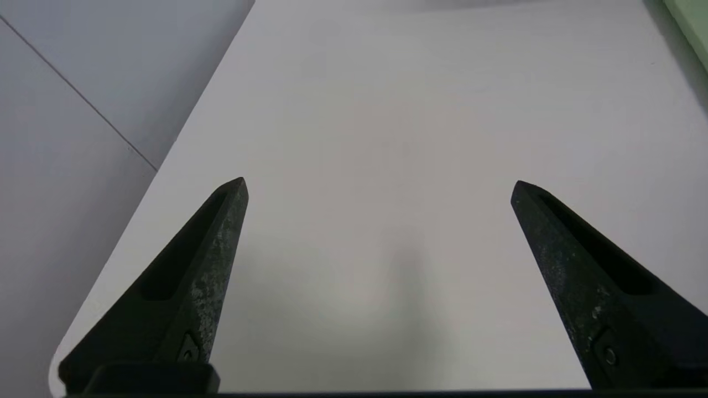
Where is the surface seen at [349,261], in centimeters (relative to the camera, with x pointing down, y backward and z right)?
(3.8, -22.3, -0.3)

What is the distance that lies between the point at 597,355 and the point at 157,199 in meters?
0.30

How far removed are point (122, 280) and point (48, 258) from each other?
8.1cm

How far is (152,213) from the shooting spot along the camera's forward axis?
0.921 ft

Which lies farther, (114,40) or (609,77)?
(114,40)

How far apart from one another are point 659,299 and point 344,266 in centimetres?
16.6

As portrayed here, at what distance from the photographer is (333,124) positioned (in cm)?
29.7

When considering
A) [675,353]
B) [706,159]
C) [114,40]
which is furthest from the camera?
[114,40]

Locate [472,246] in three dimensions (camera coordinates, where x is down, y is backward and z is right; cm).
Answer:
(2.7, -21.3, 7.1)

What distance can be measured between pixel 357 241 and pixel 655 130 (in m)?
0.21

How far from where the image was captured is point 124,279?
249 millimetres

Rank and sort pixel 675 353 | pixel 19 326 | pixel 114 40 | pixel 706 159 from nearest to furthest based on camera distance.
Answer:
1. pixel 675 353
2. pixel 706 159
3. pixel 19 326
4. pixel 114 40

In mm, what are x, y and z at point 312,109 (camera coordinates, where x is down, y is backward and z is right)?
(-80, -313, -36)

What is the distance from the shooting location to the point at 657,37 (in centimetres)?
28.0

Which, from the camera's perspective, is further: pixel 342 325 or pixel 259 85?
pixel 259 85

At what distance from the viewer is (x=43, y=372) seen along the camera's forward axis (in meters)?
0.28

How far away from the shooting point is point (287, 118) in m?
0.31

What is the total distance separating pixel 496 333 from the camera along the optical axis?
0.18 meters

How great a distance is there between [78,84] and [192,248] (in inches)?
11.71

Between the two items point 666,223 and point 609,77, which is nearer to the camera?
point 666,223

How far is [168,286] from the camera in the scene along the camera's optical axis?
0.08 metres

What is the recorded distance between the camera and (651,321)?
68mm

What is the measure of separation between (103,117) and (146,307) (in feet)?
1.03
